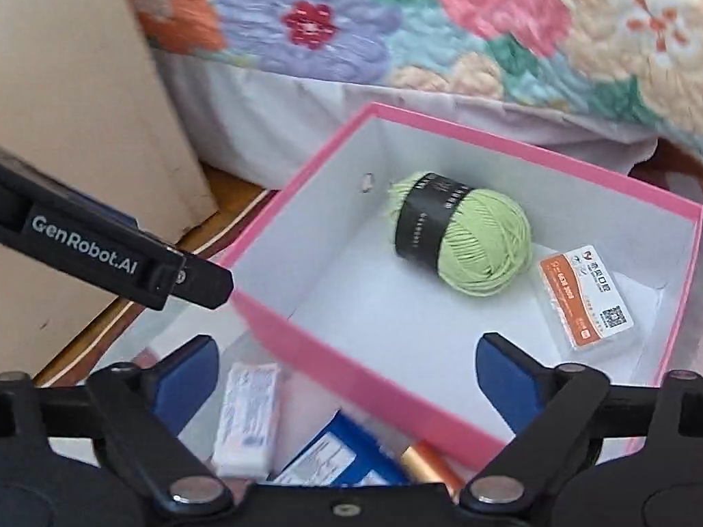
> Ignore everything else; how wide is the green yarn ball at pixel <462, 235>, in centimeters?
7.6 cm
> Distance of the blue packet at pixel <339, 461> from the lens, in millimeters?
327 mm
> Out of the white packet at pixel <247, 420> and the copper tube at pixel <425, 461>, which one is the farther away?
the white packet
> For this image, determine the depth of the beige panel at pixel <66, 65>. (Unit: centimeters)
36.0 cm
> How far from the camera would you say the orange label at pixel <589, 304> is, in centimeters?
34.4 cm
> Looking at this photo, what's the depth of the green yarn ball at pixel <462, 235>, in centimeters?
37.2 cm
